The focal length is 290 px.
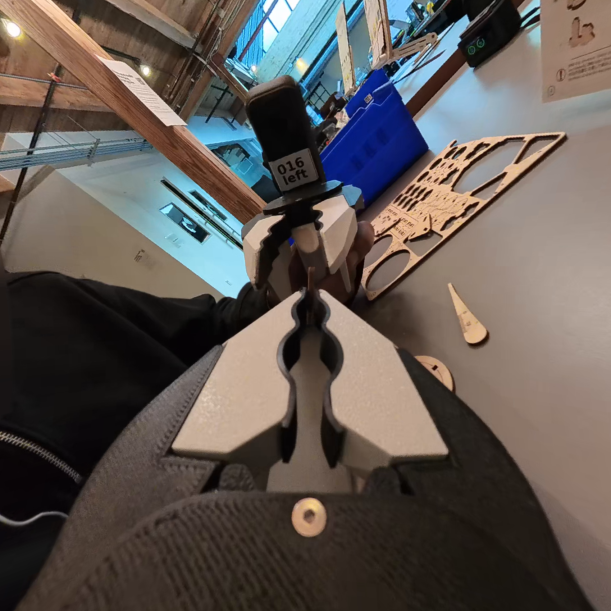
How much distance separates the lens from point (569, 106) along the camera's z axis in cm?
23.2

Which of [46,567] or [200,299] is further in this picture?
[200,299]

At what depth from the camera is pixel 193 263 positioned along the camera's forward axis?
4231mm

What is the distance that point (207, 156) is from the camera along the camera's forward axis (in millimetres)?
1844

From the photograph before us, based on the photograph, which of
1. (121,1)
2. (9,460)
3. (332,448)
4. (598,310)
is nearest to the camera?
(332,448)

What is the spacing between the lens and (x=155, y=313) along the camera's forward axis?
1.365ft

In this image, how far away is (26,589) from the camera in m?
0.175

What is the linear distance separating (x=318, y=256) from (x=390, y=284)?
7.0cm

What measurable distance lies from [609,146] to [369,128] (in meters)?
0.295

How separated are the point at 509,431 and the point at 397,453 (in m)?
0.087

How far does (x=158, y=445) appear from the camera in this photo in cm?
6.4

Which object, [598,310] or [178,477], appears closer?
[178,477]

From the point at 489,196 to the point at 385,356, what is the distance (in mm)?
220

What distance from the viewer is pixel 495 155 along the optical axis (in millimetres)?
272

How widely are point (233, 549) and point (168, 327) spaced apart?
1.343 ft

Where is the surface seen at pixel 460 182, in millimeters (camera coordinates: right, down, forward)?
(154, -122, 291)

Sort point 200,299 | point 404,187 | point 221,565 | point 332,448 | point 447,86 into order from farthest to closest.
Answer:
point 447,86, point 200,299, point 404,187, point 332,448, point 221,565

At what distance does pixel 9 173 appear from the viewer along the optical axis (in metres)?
3.612

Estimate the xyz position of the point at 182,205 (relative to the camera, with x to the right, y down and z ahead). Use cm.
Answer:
(-210.1, -169.2, 505.4)

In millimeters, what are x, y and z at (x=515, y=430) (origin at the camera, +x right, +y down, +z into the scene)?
(87, 52, 116)

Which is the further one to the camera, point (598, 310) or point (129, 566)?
point (598, 310)

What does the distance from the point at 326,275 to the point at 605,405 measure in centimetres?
19.1

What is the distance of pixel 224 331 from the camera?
1.406 feet
